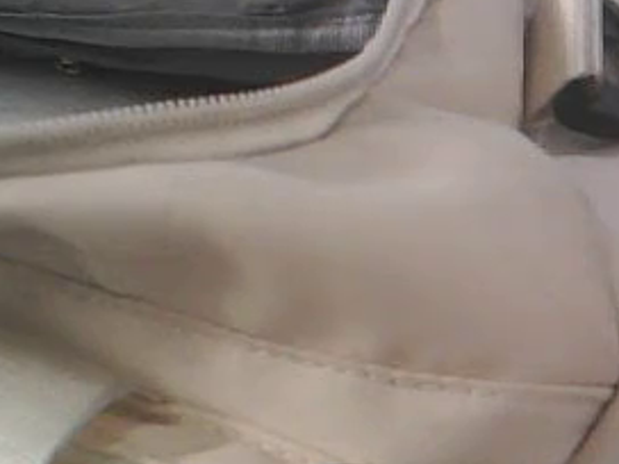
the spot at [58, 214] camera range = 174 millimetres
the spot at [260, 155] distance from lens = 187 millimetres
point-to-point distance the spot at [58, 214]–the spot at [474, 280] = 64 millimetres
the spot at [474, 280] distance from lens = 161 millimetres
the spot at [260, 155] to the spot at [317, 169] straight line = 12 millimetres
